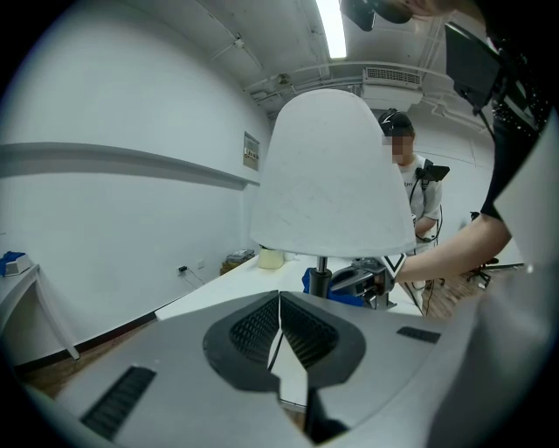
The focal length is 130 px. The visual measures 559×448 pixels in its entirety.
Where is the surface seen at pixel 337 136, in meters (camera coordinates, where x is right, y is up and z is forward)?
(0.048, 0.073, 0.091)

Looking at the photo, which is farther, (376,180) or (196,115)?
(196,115)

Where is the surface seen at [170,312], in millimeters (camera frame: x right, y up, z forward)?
(-271, -221, 241)

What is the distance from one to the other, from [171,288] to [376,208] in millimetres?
1657

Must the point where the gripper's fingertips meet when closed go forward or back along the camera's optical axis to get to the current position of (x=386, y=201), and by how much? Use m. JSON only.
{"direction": "back", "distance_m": 0.030}

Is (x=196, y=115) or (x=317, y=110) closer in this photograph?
(x=317, y=110)

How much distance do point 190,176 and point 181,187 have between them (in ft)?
0.575

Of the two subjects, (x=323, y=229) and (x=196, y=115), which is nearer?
(x=323, y=229)

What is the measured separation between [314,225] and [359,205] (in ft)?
0.112

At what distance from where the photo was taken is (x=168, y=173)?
1006mm

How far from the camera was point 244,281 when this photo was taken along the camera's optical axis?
42.0 centimetres

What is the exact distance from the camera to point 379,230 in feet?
0.255

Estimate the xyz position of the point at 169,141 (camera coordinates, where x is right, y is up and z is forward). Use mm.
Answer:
(-960, 738, 845)

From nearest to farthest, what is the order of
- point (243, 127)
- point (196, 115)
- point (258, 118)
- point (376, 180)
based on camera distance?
1. point (376, 180)
2. point (196, 115)
3. point (243, 127)
4. point (258, 118)

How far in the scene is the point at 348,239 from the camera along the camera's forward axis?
0.081m

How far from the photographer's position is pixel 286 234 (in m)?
0.100

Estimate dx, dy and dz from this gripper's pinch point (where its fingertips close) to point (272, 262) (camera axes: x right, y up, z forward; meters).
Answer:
(-0.033, -0.092, 0.401)

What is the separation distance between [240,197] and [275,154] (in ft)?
6.597

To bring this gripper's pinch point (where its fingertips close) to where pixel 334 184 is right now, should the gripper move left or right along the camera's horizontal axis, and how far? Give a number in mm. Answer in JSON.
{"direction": "right", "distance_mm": 32}

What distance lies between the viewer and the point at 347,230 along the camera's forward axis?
0.268 feet

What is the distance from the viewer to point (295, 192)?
0.330ft

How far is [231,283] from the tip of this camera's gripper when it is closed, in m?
0.362

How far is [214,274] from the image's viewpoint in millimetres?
1592

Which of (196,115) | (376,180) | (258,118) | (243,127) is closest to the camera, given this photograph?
(376,180)

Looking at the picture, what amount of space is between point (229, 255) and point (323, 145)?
197.0cm

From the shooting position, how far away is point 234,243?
194.0 cm

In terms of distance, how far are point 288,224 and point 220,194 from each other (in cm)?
177.4
